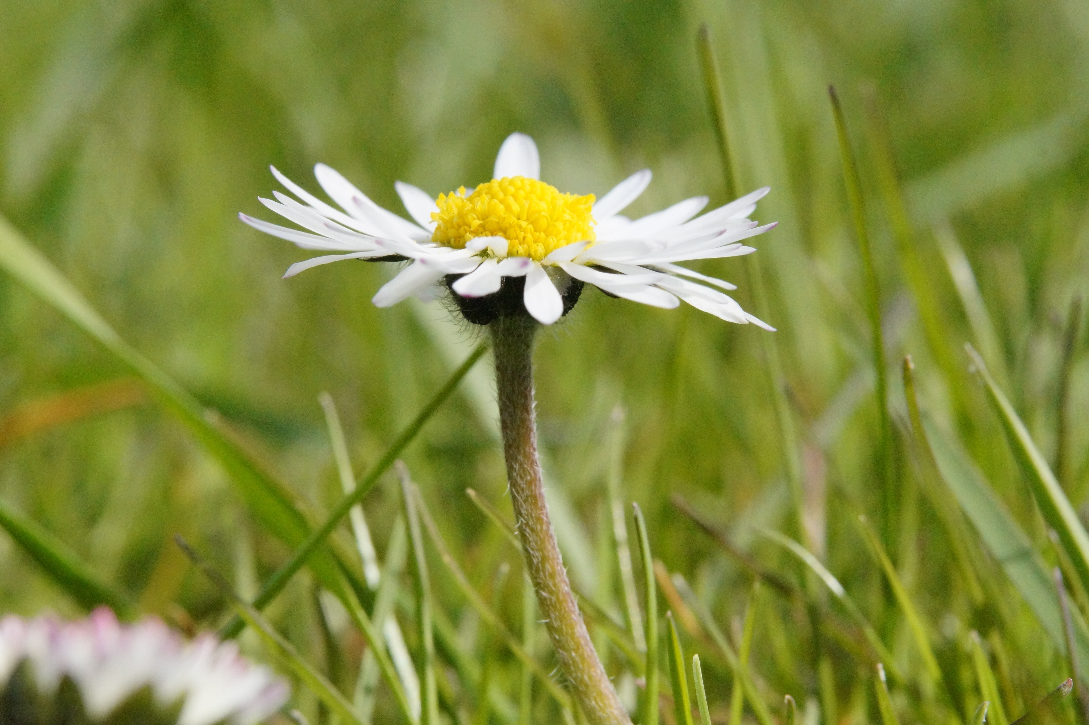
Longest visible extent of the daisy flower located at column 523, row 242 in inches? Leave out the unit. 0.9
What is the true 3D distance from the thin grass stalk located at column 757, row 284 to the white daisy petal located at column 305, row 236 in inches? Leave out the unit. 1.3
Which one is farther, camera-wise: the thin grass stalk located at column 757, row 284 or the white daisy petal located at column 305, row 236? thin grass stalk
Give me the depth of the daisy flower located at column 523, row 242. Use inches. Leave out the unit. 2.6
